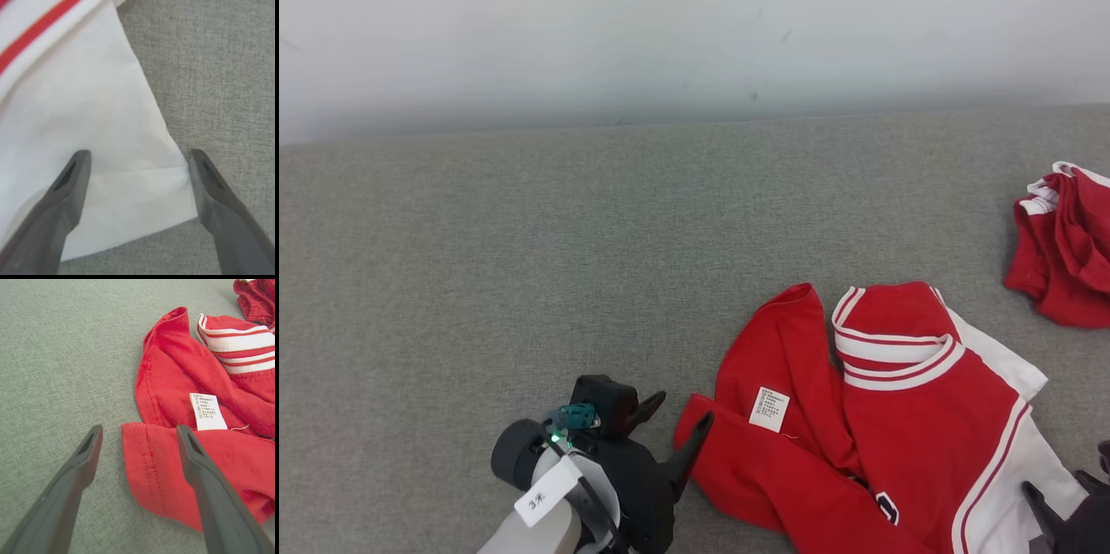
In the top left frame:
In this photo, does the white panel located at <127, 191> lie less than 200 millimeters from the point the shot was taken from?
=> yes
In this photo, does pixel <235, 249> lie less than 39 millimeters from the point the shot was taken from?
=> no
In this photo, does pixel <208, 120> lie less than 200 millimeters from the point the shot was taken from?
=> yes
